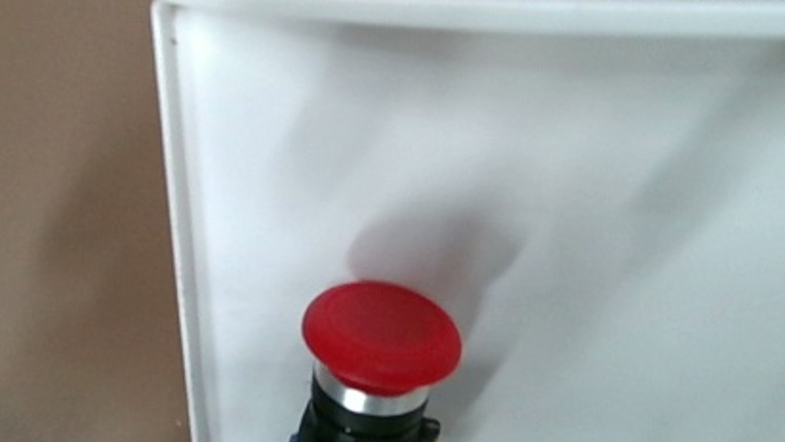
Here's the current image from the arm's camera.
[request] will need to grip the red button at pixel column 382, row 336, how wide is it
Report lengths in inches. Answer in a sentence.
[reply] It's about 1.3 inches across.
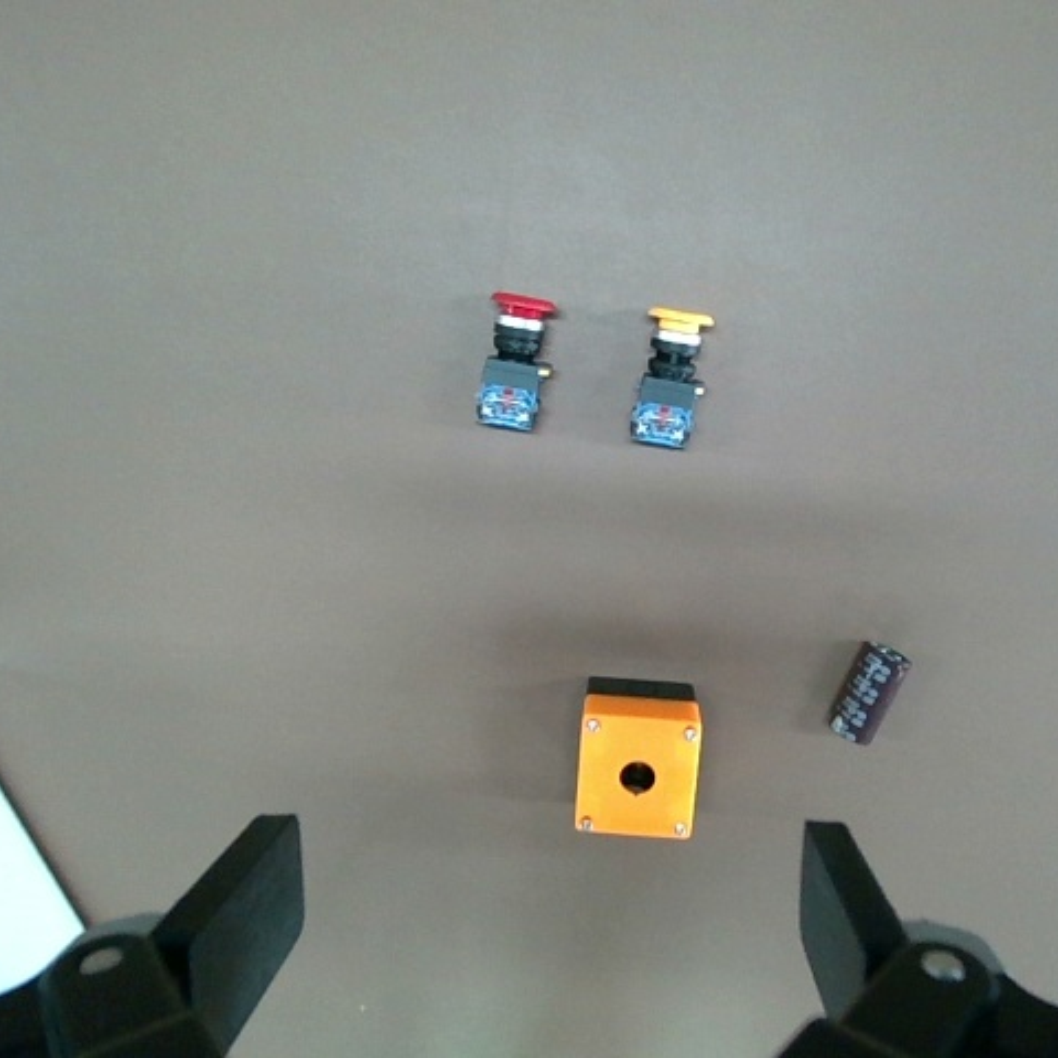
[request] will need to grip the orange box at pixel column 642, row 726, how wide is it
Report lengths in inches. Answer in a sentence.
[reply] It's about 2.8 inches across.
